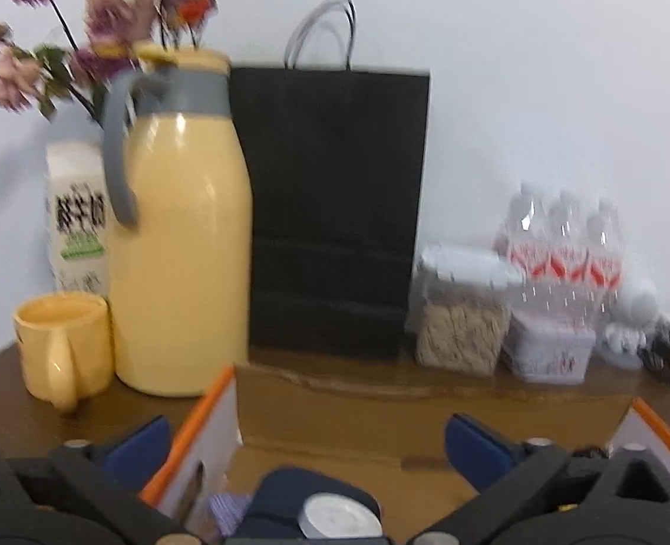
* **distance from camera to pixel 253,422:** 0.312 meters
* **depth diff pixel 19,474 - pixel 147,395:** -0.300 meters
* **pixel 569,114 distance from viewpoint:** 0.536 meters
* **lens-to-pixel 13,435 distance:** 0.271 meters
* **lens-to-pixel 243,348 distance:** 0.425 meters
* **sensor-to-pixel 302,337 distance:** 0.508 meters
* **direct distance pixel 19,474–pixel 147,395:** 0.325 meters
